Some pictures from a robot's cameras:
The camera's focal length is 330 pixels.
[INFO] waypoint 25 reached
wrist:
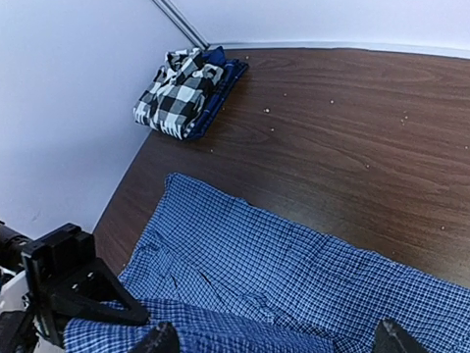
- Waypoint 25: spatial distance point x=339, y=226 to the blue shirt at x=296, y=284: 0.10 m.
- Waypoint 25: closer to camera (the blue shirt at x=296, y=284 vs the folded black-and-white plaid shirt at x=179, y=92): The blue shirt.
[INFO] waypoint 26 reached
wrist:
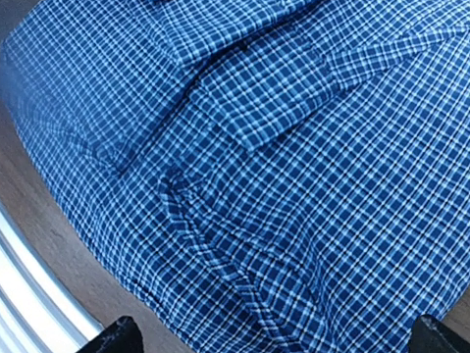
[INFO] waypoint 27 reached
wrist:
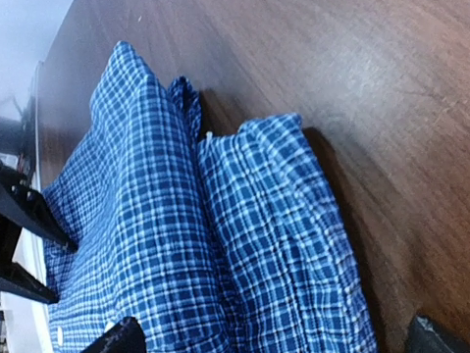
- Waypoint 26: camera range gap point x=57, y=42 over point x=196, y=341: 0.04 m.
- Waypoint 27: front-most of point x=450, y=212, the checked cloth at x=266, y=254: Point x=450, y=212.
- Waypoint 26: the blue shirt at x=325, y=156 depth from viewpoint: 0.14 m.
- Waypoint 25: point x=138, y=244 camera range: 0.67 m.
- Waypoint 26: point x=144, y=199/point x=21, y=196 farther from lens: Point x=21, y=196.
